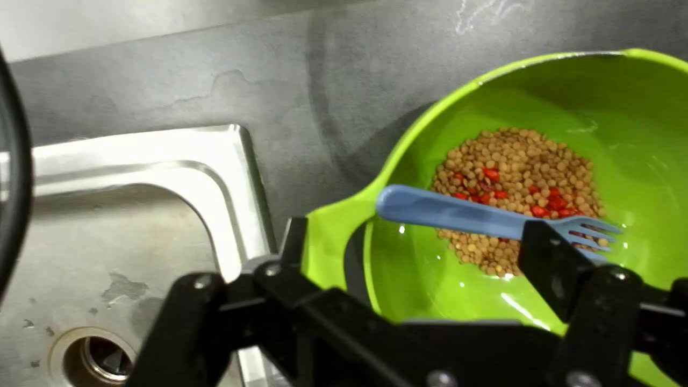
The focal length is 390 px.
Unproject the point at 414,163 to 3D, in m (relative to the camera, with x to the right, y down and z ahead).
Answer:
(0.040, -0.017, 0.226)

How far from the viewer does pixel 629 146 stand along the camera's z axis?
224 mm

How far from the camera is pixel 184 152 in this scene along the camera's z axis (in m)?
0.261

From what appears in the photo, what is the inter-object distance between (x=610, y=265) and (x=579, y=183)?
140mm

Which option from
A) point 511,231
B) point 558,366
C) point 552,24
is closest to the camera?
point 558,366

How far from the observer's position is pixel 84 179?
0.270 meters

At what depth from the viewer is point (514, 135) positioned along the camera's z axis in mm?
243

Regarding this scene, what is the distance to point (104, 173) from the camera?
0.880 feet

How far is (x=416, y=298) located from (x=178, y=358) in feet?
0.603

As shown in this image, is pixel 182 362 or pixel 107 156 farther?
pixel 107 156

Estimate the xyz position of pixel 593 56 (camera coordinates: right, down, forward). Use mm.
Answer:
(109, -60, 172)

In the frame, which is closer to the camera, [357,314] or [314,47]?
[357,314]

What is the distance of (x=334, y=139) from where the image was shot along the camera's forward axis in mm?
262

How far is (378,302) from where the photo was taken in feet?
0.644

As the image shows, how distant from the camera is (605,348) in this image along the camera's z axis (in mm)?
78

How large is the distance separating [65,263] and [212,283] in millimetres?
254

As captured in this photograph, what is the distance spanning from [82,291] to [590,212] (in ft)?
1.180

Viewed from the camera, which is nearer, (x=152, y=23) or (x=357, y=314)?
(x=357, y=314)

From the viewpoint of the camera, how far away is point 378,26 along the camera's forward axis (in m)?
0.245

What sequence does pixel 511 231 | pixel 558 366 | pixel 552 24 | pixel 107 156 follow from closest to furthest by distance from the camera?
pixel 558 366 → pixel 511 231 → pixel 552 24 → pixel 107 156

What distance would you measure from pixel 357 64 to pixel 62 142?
0.675 feet

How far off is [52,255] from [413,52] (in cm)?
29.5

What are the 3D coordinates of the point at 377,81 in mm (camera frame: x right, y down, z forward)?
(21, -72, 252)
